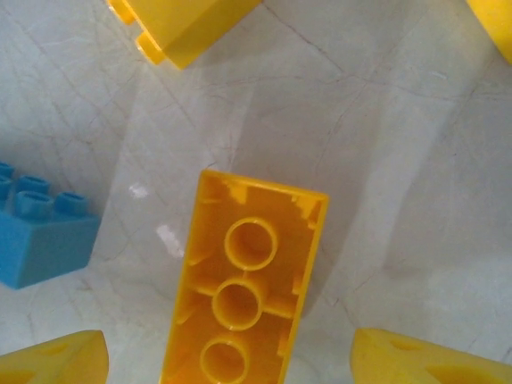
From the camera's view, does putting your hand on the left side of the blue brick at 8,224 and pushing move the blue brick at 8,224 toward the long yellow brick at 240,308? Yes.
A person stands opposite the camera, facing it. Is 'reach left from the long yellow brick at 240,308' the right advice for getting the blue brick at 8,224? No.
